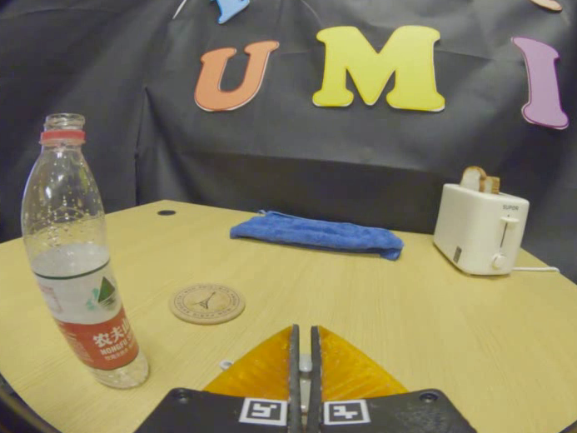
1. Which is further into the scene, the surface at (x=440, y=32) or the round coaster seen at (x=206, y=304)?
The surface at (x=440, y=32).
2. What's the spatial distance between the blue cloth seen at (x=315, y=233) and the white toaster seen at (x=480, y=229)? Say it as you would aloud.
Thirty-two centimetres.
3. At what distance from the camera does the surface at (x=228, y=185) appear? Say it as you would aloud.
Eighty-one centimetres.
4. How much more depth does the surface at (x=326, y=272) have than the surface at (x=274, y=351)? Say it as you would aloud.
Thirty centimetres.
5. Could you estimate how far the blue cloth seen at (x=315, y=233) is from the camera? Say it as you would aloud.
Fifty-four centimetres.
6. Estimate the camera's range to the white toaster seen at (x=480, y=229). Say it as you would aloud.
Thirty-six centimetres.
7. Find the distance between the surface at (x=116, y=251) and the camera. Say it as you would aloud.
Forty-two centimetres.
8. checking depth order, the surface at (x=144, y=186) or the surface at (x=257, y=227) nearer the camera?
The surface at (x=257, y=227).
